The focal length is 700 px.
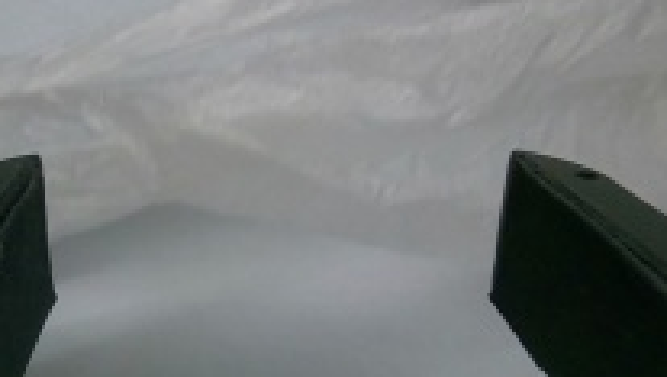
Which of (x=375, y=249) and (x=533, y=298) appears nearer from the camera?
(x=533, y=298)

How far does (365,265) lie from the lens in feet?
0.644

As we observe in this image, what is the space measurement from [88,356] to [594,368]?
0.361 feet

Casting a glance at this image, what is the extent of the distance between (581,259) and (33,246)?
6.9 centimetres

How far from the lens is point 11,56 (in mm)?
201

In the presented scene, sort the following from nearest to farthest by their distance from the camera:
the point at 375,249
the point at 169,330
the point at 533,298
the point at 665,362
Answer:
the point at 665,362 < the point at 533,298 < the point at 169,330 < the point at 375,249

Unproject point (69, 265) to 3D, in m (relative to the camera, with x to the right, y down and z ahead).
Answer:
(-0.065, 0.019, 0.165)

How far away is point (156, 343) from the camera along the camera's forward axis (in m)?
0.162

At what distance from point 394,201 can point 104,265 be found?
0.085m

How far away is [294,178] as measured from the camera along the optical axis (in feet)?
0.652

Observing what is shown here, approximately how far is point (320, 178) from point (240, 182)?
0.024 m

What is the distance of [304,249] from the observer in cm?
19.3

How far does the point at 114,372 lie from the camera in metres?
0.154

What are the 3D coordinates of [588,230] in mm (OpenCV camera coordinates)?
(28, 5, 87)

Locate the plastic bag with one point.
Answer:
(201, 114)

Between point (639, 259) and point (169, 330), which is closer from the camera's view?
point (639, 259)

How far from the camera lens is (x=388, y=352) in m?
0.182

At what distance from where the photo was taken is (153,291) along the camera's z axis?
0.169m
